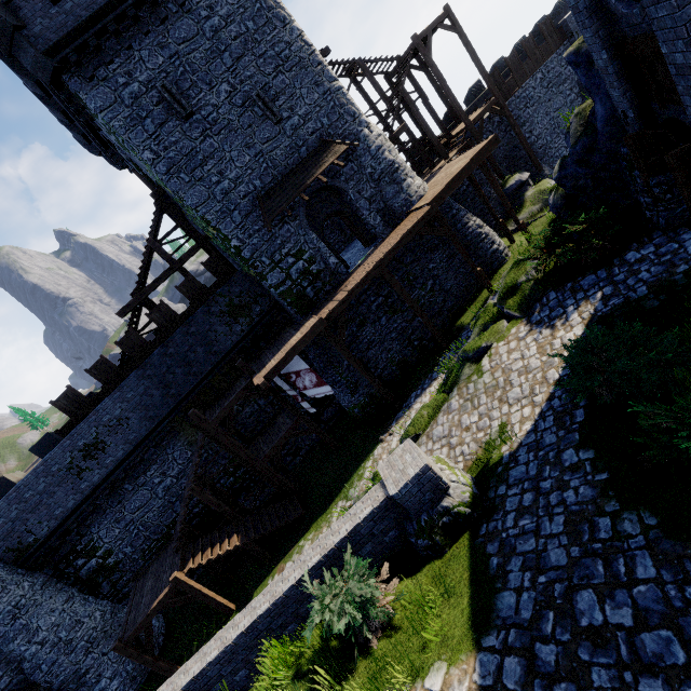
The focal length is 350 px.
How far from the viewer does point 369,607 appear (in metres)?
5.58

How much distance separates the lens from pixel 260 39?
15883 millimetres

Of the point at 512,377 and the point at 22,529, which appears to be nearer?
the point at 512,377

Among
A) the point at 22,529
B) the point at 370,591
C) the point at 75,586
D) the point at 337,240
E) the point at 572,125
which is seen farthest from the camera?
the point at 337,240

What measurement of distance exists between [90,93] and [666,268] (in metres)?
20.8

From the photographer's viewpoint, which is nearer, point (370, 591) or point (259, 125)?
point (370, 591)

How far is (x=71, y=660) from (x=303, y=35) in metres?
30.0

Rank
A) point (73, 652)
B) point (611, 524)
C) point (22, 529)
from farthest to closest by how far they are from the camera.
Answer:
point (22, 529)
point (73, 652)
point (611, 524)

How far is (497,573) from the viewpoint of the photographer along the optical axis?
17.9ft

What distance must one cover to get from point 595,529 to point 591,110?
1245 cm

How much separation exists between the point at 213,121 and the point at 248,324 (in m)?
9.67

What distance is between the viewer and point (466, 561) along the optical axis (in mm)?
6191

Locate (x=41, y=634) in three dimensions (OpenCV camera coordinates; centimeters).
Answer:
(-1285, 1221, 1461)

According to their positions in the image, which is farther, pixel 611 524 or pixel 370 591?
pixel 370 591

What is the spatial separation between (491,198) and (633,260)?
1623cm

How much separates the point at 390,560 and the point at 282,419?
40.6ft

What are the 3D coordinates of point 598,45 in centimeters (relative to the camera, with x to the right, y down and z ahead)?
(569, -673, 777)

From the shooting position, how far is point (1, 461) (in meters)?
79.8

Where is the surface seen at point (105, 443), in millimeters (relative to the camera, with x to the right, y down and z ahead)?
(-11766, 4786, 16922)

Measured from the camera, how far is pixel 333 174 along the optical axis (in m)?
17.7

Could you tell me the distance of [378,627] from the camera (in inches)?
224

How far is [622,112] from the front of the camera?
865 cm

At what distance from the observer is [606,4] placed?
7.23 m
